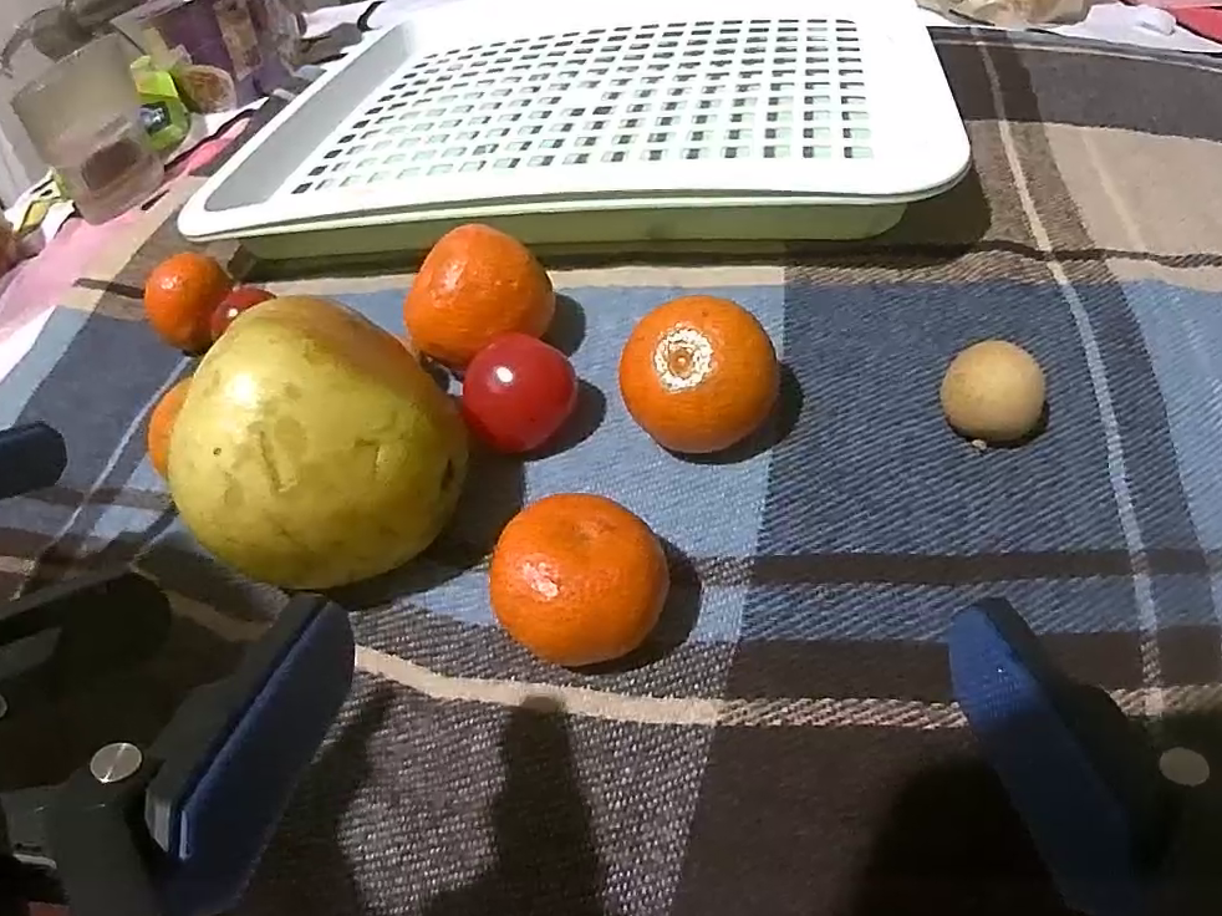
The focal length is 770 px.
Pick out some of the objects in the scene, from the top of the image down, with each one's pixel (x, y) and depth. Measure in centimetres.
clear plastic cup: [82, 116]; 36.7 cm
red cherry tomato: [518, 390]; 19.4 cm
small beige longan: [993, 391]; 17.2 cm
yellow green pear: [311, 448]; 15.0 cm

